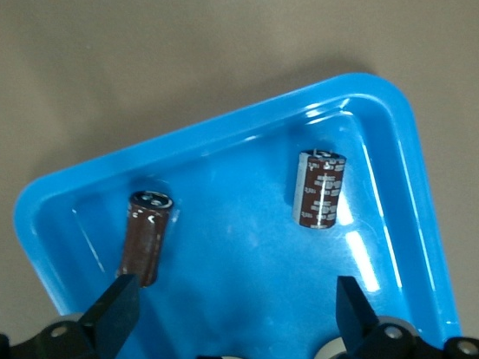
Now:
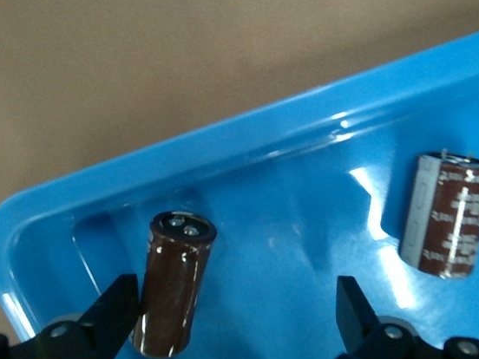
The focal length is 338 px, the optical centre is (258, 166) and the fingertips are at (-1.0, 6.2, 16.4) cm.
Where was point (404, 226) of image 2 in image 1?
[294, 198]
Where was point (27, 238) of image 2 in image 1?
[43, 208]
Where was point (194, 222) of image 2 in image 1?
[159, 197]
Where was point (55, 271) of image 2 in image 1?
[61, 232]
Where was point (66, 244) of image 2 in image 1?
[68, 213]
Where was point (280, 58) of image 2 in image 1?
[214, 88]
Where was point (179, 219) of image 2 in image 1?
[148, 196]
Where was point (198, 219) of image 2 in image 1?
[161, 196]
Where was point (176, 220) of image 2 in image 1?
[146, 196]
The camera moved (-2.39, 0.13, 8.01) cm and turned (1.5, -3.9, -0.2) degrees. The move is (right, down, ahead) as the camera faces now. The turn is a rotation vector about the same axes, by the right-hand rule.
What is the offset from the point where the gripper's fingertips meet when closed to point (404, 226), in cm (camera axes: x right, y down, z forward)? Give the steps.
Match in image 1: (294, 198)
Lens distortion: small
Without the rotation = (294, 198) rotated by (-1.5, 3.9, 0.2) degrees = (317, 207)
Disparity in x = 317 - 404 = -87 px
Pixels from centre = 317 - 258 = 59 px
Depth = (focal length · move right - pixels from centre · move ahead) / disparity = (338 · (-2.39) - 59 · 8.01) / (-87) = (-807.82 - 472.59) / (-87) = -1280.41 / (-87) = 14.7 cm
Right of the camera = (x - centre x) · depth / focal length = (404 - 258) · 14.7 / 338 = 6.3 cm
Down from the camera = (y - centre y) · depth / focal length = (226 - 166) · 14.7 / 338 = 2.6 cm
Offset = (right, down, depth) - fingertips = (6.3, 2.6, 14.7) - (-1.0, 6.2, 16.4) = (7.3, -3.6, -1.7) cm
Would the fingertips close on that exact spot? no
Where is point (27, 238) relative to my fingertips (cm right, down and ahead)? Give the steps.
Match in image 1: (43, 208)
Lens distortion: small
Without the rotation = (43, 208) rotated by (-1.5, 3.9, 0.2) degrees = (73, 214)
Disparity in x = 73 - 27 = 46 px
Pixels from centre = 73 - 258 = -185 px
Depth = (focal length · move right - pixels from centre · move ahead) / disparity = (338 · (-2.39) - (-185) · 8.01) / 46 = (-807.82 - (-1481.85)) / 46 = 674.03 / 46 = 14.7 cm
Right of the camera = (x - centre x) · depth / focal length = (27 - 258) · 14.7 / 338 = -10.0 cm
Down from the camera = (y - centre y) · depth / focal length = (238 - 166) · 14.7 / 338 = 3.1 cm
Offset = (right, down, depth) - fingertips = (-10.0, 3.1, 14.7) - (-1.0, 6.2, 16.4) = (-9.0, -3.1, -1.7) cm
Would the fingertips close on that exact spot? no
